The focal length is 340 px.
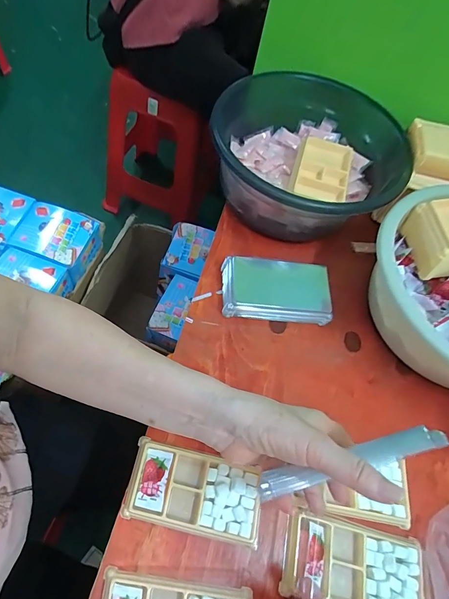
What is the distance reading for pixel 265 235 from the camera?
1.763ft

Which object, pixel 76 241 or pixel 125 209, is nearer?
pixel 76 241

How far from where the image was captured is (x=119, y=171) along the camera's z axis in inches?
48.80

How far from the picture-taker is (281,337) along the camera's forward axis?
1.478ft

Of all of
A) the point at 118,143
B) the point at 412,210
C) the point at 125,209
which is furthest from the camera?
the point at 125,209

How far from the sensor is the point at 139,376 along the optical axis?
26.6 cm

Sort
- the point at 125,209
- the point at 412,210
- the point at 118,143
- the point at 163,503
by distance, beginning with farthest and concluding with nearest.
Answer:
the point at 125,209, the point at 118,143, the point at 412,210, the point at 163,503

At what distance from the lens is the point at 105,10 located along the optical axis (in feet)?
3.106

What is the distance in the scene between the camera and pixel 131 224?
88.6 cm

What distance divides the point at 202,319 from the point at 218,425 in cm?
19.3

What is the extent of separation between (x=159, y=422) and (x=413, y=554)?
29.1 centimetres

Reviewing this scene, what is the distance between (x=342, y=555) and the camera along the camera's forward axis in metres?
0.322

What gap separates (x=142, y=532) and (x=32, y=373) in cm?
19.0

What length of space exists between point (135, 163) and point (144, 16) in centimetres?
65.3

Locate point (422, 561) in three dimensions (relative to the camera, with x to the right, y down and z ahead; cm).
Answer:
(19.1, 26.2, 32.6)

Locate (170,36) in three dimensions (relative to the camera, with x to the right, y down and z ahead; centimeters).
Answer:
(-15.4, -63.3, 95.3)

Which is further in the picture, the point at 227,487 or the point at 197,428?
the point at 227,487

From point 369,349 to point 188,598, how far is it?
359 millimetres

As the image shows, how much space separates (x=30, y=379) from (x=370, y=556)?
0.377 meters

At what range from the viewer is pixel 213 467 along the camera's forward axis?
329 mm

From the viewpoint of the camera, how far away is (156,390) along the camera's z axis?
264 mm

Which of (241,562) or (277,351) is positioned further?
(277,351)

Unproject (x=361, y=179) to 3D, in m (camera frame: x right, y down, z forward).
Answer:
(0.190, -0.164, 0.575)
